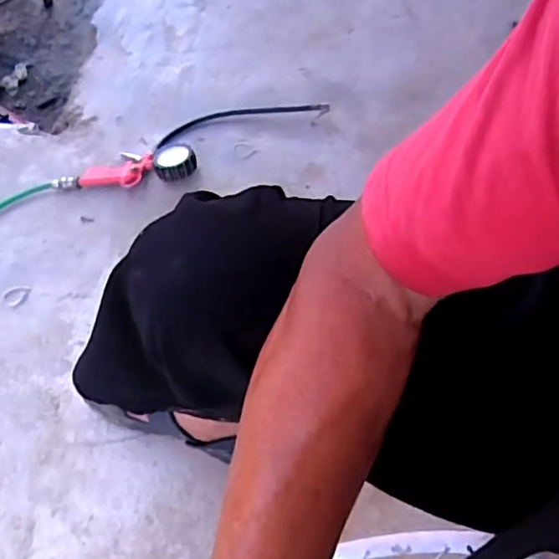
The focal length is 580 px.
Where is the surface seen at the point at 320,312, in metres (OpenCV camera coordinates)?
(0.021, 0.017, 0.295)

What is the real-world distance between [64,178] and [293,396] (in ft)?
2.737

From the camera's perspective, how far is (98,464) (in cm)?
78.8

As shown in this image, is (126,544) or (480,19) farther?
(480,19)

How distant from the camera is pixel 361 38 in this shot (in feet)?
3.825

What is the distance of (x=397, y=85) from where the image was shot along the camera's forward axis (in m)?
1.099

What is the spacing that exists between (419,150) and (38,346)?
2.495ft

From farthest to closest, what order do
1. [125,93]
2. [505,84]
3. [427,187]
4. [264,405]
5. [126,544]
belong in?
1. [125,93]
2. [126,544]
3. [264,405]
4. [427,187]
5. [505,84]

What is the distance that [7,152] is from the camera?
107.0 centimetres

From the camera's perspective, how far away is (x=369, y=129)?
1.061 metres

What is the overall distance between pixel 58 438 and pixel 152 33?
814mm

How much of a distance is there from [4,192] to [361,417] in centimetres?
91.4

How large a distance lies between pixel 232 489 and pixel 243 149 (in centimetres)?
81.2

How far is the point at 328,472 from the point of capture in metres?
0.292

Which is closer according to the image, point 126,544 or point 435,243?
point 435,243

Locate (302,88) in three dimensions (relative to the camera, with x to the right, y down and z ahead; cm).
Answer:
(4.4, -36.2, 109.9)

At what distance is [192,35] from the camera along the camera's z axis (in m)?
1.160

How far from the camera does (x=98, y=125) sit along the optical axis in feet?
3.571

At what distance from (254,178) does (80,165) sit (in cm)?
31.3

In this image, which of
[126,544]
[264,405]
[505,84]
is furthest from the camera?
[126,544]

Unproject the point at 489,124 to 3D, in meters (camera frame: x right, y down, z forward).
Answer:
(0.084, -0.062, 0.231)

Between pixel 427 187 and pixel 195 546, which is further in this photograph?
pixel 195 546

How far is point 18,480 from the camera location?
0.776 m
